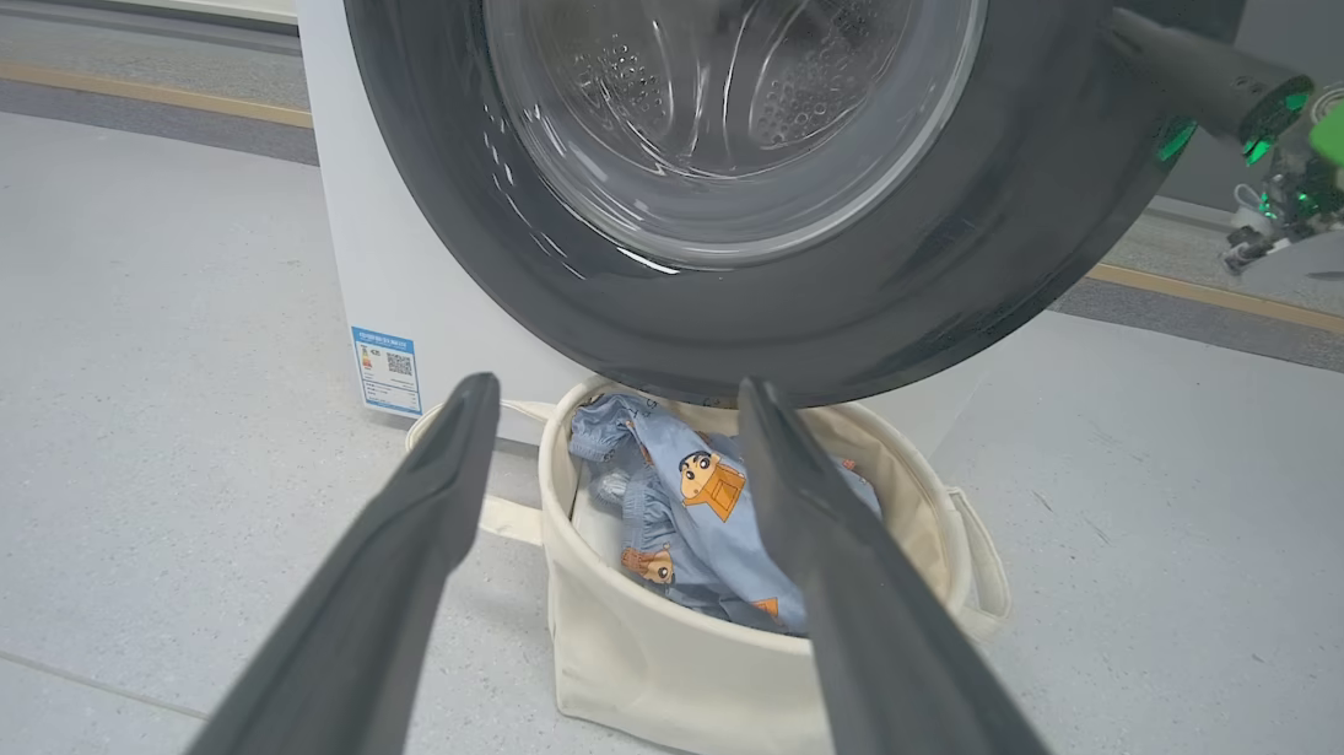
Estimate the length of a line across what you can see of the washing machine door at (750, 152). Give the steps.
Actual span ≈ 55.2 cm
Edge pixels: (388, 152), (1181, 152)
Span in pixels = 1181 − 388 = 793 px
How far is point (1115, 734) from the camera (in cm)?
57.0
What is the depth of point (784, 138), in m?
0.47
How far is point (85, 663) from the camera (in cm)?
48.5
